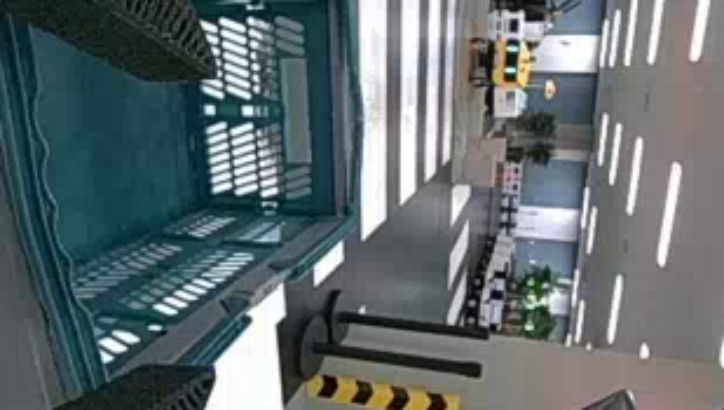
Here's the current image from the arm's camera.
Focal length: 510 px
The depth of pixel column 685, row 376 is 260.7 centimetres.
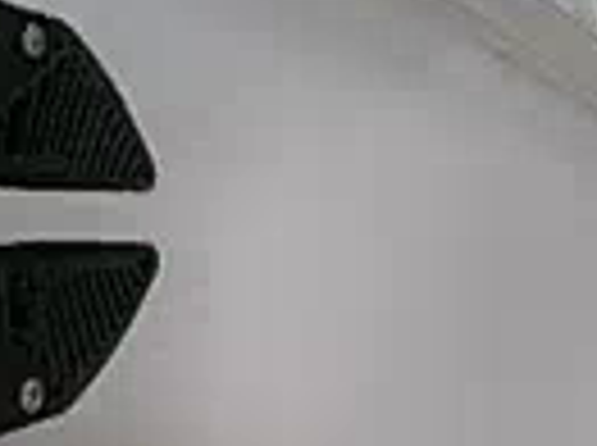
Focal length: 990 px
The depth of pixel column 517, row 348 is 48.7 centimetres.
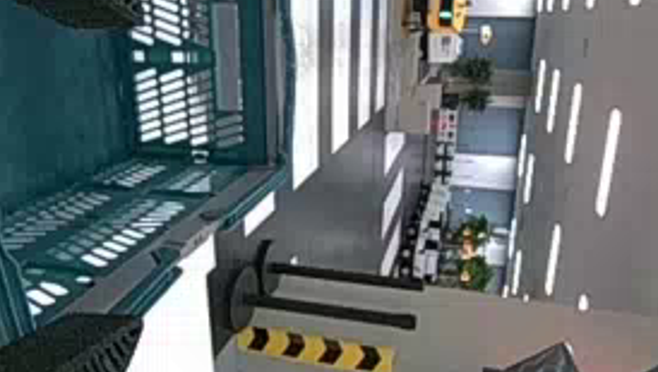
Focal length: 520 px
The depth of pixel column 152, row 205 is 37.4 centimetres.
